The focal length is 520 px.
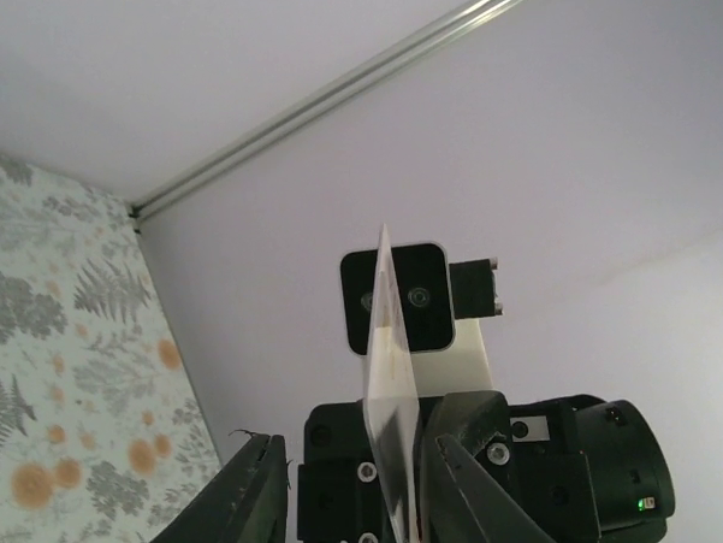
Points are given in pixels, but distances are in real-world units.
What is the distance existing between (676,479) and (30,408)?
29.22 inches

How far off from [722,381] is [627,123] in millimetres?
353

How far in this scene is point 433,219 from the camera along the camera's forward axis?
2.508 feet

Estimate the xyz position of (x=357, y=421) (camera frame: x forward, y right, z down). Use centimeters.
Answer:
(18.6, -0.1, 5.4)

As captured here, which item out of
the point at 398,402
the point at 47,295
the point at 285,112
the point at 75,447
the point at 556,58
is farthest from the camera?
the point at 285,112

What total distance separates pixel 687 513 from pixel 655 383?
0.527ft

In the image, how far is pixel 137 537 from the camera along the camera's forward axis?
0.53 meters

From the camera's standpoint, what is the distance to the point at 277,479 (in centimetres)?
9.1

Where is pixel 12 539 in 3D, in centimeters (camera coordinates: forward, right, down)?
(41.5, -28.8, 22.1)

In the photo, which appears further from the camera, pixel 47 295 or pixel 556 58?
pixel 556 58

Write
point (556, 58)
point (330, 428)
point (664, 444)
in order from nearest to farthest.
point (330, 428) < point (664, 444) < point (556, 58)

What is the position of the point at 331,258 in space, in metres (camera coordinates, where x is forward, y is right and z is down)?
(0.797, -0.046, -0.020)

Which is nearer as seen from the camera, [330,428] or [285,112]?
[330,428]

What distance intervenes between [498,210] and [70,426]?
0.59 m

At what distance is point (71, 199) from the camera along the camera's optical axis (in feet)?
2.27

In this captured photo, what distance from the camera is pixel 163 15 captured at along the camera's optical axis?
1.755 ft

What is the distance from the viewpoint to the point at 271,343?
0.81 m

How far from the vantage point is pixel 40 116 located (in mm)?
584

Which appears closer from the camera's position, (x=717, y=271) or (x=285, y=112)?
(x=717, y=271)

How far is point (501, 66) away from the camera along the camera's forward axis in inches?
29.88

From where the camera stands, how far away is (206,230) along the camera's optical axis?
850 mm

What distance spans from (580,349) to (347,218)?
0.38 m

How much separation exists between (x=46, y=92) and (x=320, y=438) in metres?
0.56
